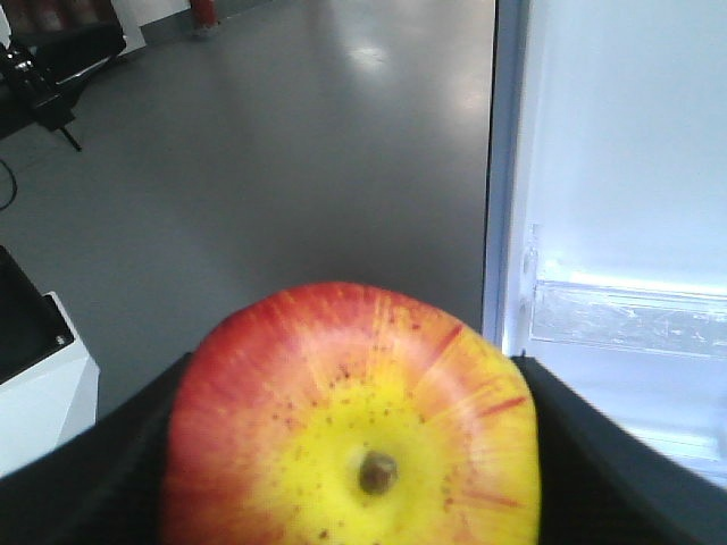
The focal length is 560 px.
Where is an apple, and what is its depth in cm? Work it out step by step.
Pixel: (344, 414)
Edges: (172, 413), (534, 413)
Size in pixels = 534 - 172 = 362 px
Physical size ~ 5.8 cm
Depth = focal length * physical size / size in pixels = 560 * 5.8 / 362 = 9.0 cm
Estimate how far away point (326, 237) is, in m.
1.77
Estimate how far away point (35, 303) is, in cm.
57.9
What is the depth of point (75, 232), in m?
1.95
